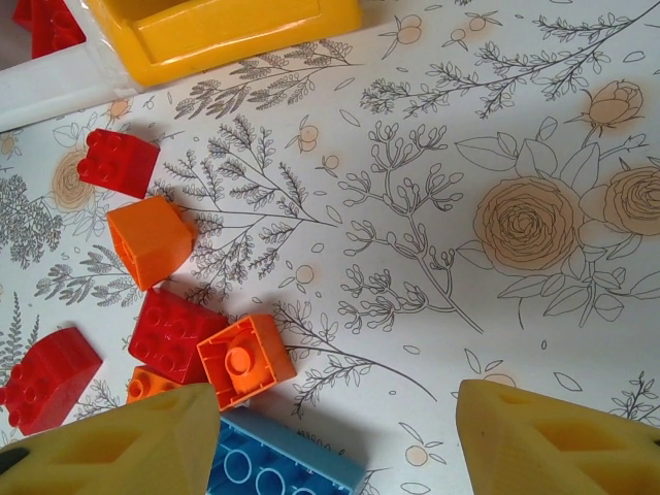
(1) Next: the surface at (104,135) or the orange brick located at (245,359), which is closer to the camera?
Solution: orange brick located at (245,359)
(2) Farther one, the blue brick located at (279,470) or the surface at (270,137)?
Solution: surface at (270,137)
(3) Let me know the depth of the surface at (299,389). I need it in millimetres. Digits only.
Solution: 182
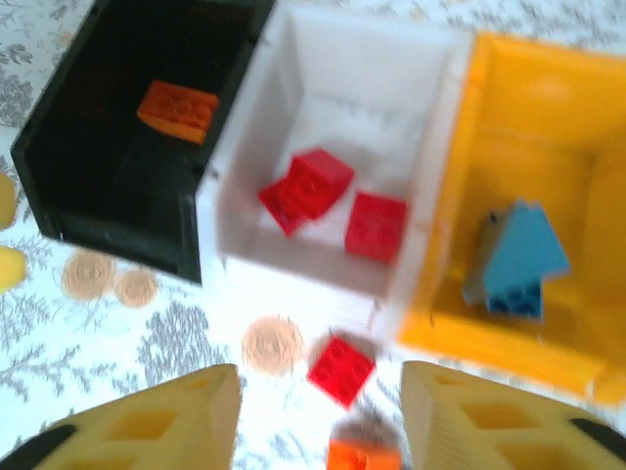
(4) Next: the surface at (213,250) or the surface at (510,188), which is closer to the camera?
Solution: surface at (213,250)
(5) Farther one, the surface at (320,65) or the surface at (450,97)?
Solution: surface at (320,65)
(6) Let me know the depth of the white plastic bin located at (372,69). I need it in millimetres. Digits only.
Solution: 257
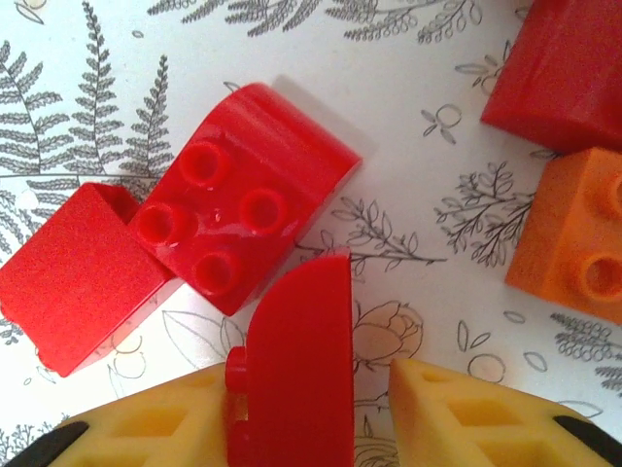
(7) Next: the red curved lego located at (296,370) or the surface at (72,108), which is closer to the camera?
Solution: red curved lego located at (296,370)
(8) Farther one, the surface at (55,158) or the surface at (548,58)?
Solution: surface at (55,158)
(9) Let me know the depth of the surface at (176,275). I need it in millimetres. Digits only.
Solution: 91
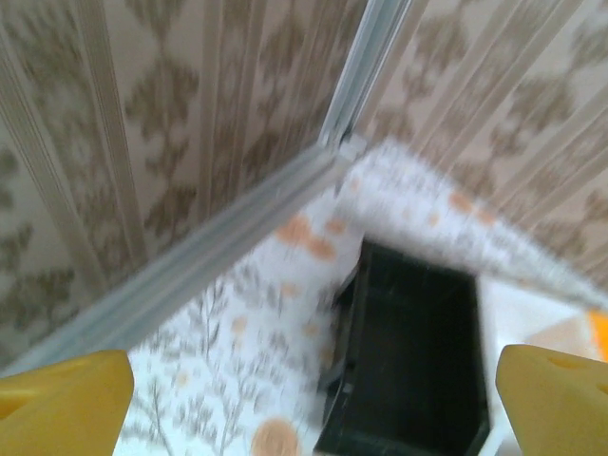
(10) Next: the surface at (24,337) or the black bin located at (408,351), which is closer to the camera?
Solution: surface at (24,337)
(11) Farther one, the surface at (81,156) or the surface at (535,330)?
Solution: surface at (535,330)
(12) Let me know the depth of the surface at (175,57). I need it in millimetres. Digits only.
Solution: 260
